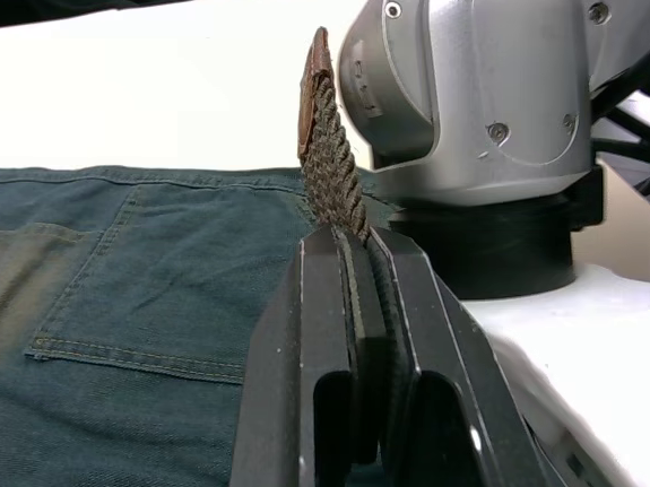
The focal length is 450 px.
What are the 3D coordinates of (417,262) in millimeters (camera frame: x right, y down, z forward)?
(15, 3, 75)

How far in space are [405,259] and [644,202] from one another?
31.0 centimetres

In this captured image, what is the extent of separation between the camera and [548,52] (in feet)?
0.349

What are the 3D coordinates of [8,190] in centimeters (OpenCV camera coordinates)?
(-25.0, -4.2, 34.7)

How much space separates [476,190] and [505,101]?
0.022 m

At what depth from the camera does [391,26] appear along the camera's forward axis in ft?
0.353

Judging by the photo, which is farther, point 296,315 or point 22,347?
point 22,347

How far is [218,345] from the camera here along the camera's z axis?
0.787ft

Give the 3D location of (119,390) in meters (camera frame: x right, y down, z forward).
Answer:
(-0.102, 0.073, 0.220)

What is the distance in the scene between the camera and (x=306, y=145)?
0.124 m

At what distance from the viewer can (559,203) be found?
0.120m

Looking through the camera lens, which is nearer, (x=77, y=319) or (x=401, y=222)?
(x=401, y=222)

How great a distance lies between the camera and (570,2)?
0.352 ft

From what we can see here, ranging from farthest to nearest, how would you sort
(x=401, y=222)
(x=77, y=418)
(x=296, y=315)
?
(x=77, y=418)
(x=401, y=222)
(x=296, y=315)

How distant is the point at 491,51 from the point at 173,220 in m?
0.255

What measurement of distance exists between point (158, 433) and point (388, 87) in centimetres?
18.2

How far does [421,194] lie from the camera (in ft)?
0.388

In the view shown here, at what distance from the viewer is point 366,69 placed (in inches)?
4.55

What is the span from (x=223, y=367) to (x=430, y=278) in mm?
183

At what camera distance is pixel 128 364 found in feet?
0.756

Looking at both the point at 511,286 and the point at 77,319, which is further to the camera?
the point at 77,319

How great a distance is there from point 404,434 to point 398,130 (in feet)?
0.263

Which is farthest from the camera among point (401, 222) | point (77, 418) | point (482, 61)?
point (77, 418)
